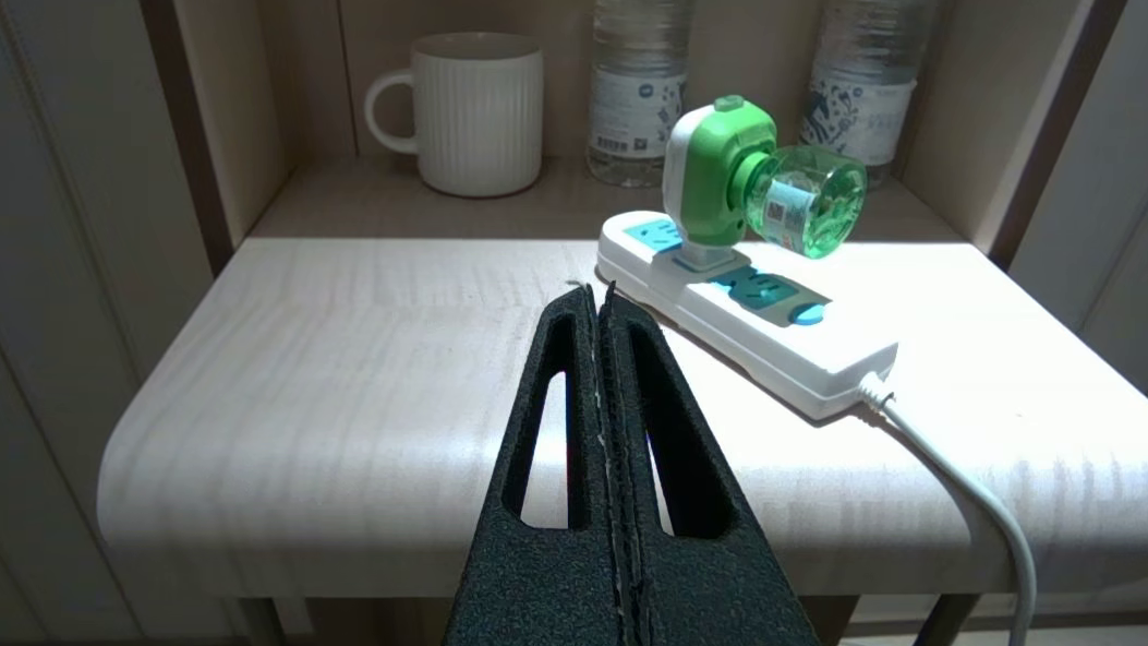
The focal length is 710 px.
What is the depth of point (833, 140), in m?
0.501
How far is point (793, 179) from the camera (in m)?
0.294
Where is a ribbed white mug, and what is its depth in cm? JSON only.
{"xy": [471, 76], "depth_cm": 45.7}
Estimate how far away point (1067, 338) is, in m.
0.359
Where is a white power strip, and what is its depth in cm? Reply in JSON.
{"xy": [806, 344], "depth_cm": 30.8}
